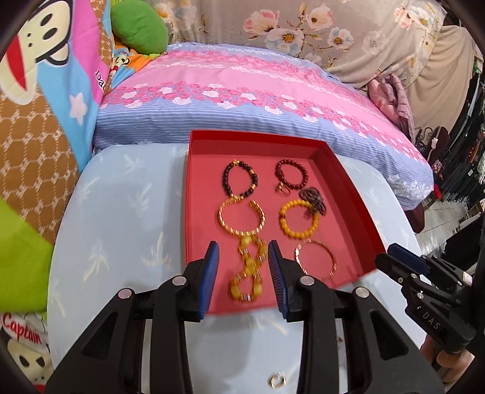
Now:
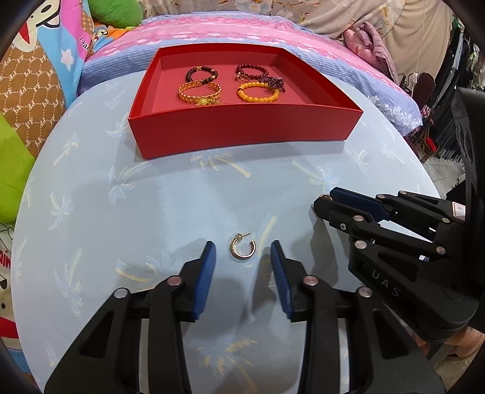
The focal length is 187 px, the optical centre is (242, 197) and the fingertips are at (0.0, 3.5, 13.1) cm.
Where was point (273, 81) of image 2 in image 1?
[314, 199]
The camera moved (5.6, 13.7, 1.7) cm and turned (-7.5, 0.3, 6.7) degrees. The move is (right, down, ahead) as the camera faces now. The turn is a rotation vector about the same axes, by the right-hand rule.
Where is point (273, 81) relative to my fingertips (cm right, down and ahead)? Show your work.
Match in image 1: (314, 199)
Lens distortion: too large to triangulate
Depth by eye ≈ 24.6 cm
Right of the camera ≈ 4.8 cm
Down from the camera ≈ -17.9 cm
Offset = (right, down, depth) - fingertips = (4.8, -17.9, 24.6) - (0.0, 3.5, 13.1) = (4.8, -21.4, 11.5) cm
Between the fingers? no
